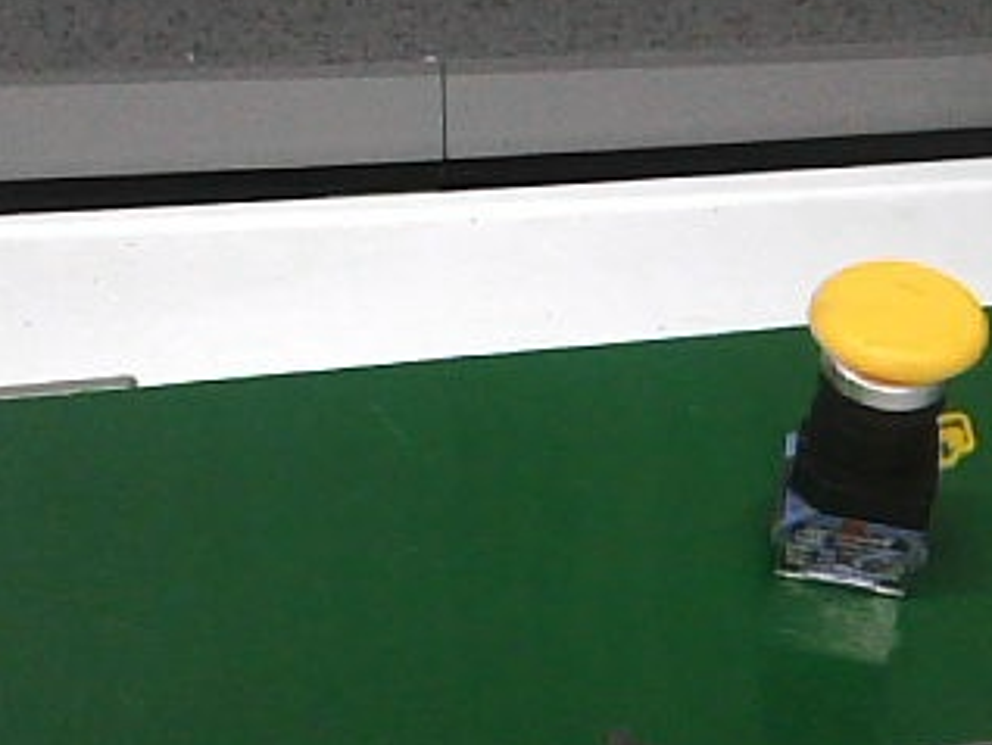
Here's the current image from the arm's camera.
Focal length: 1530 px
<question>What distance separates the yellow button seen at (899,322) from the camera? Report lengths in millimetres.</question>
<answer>337 millimetres</answer>
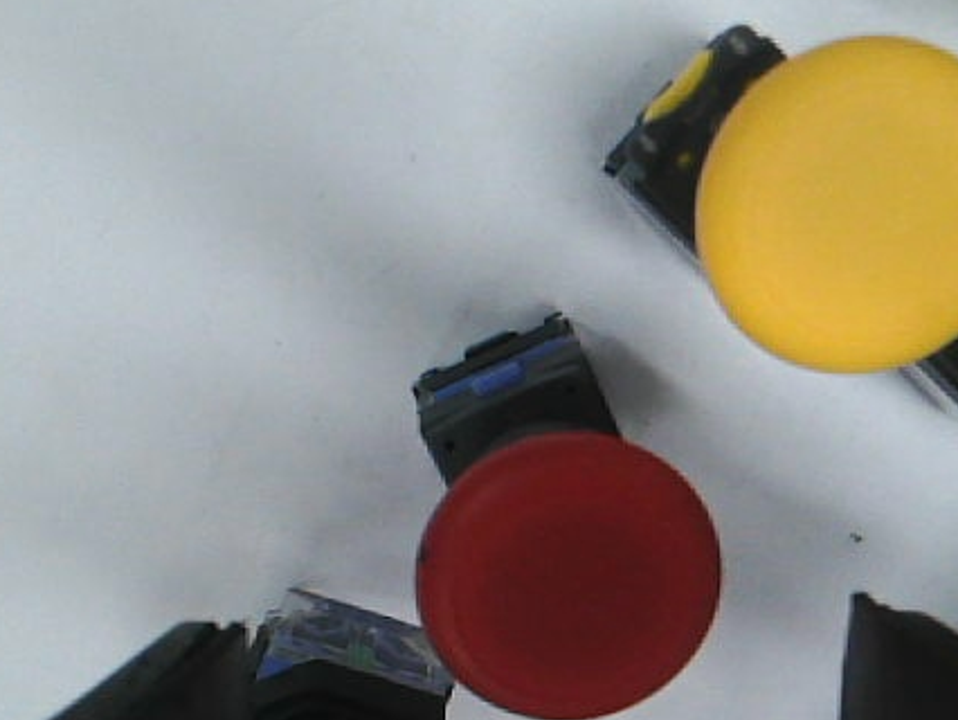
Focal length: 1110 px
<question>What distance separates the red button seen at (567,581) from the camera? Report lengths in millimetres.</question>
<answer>137 millimetres</answer>
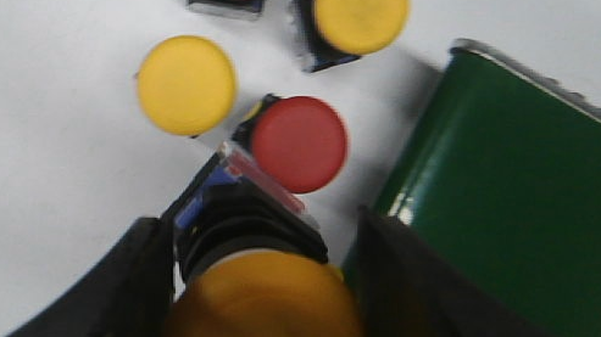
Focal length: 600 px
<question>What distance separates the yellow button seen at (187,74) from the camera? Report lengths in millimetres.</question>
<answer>228 millimetres</answer>
